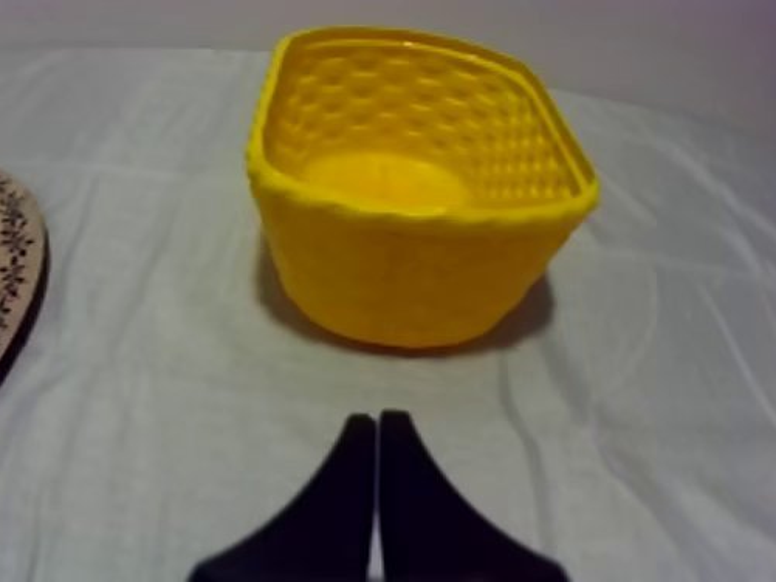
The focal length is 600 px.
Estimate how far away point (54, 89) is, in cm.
49.9
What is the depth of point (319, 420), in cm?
30.1
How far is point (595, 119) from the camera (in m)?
0.595
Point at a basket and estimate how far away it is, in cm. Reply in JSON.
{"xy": [425, 180], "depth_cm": 46.0}
